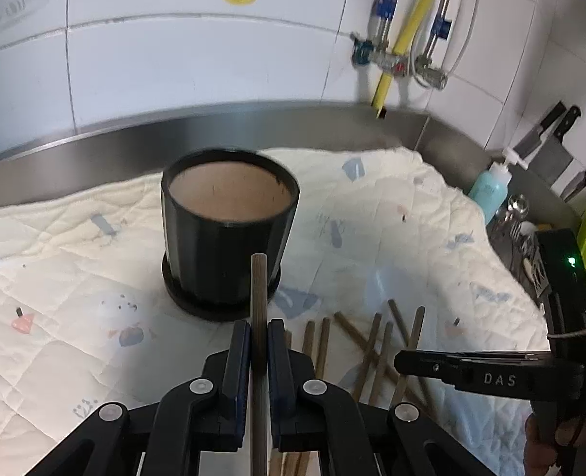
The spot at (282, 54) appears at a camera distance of 321 millimetres.
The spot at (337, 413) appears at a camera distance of 69 millimetres.
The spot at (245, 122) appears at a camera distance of 331 millimetres.
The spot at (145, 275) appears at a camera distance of 258 millimetres.
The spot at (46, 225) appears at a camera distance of 233 millimetres.
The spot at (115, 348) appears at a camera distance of 200 millimetres.
